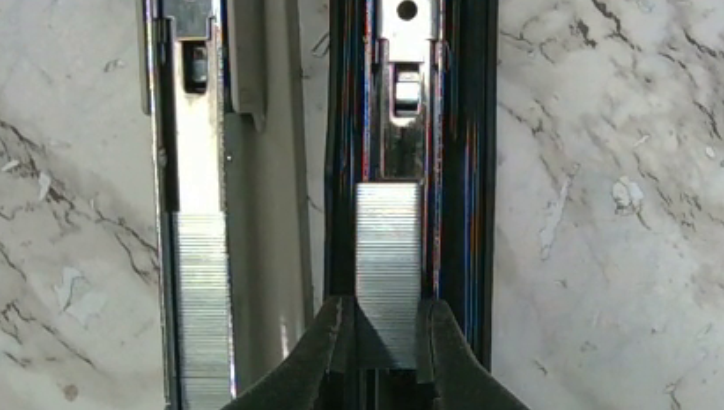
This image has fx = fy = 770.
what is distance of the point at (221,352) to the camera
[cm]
About 16.7 centimeters
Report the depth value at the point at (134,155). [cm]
About 19.3 centimeters
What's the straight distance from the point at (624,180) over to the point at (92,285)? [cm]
About 13.4 centimeters
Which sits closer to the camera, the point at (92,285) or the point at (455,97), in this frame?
The point at (455,97)
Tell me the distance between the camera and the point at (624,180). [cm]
About 17.5 centimeters
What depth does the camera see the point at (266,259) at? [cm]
About 17.9 centimeters
